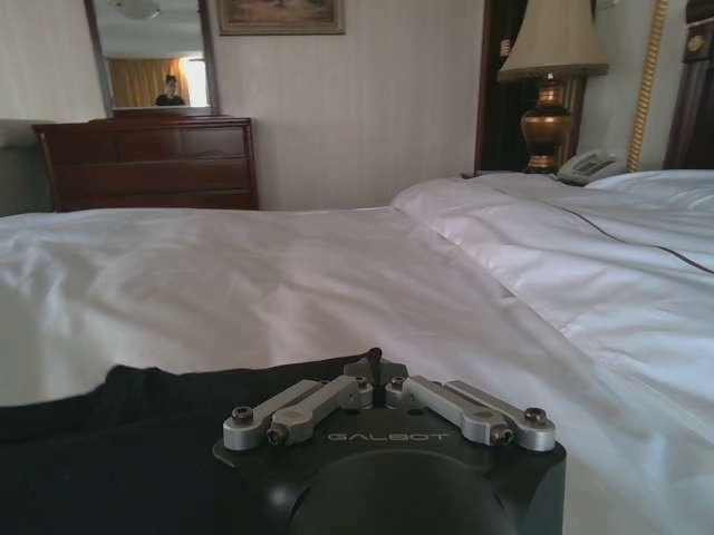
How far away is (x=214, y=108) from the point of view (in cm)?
279.8

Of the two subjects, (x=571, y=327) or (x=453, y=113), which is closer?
(x=571, y=327)

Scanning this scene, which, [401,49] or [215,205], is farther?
[401,49]

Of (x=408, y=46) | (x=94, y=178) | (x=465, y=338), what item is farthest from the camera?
(x=408, y=46)

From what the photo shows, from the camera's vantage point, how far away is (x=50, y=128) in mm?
2348

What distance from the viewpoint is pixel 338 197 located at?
3.146 meters

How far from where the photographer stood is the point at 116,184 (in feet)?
8.097

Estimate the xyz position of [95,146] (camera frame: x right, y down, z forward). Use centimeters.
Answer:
(-142.5, -69.0, 240.3)

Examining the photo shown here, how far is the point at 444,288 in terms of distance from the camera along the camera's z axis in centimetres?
60.1

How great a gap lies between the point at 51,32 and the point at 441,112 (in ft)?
8.163

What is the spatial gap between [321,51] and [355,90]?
1.066ft

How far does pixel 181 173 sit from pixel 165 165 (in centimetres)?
9.3

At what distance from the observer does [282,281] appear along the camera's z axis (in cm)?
62.0

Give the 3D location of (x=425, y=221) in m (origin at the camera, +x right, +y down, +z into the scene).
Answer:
(0.168, -0.114, 1.005)

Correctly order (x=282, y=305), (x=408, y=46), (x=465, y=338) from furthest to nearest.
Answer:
(x=408, y=46), (x=282, y=305), (x=465, y=338)

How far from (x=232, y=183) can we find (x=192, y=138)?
32.6 cm

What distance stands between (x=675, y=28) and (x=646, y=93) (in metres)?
0.213

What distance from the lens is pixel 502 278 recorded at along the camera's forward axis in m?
0.628

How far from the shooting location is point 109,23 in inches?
101.84

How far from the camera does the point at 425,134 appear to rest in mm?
3100

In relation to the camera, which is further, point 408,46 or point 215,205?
point 408,46

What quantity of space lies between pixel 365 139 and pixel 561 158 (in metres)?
1.454

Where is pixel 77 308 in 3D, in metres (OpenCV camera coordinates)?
(-0.342, 0.047, 0.540)
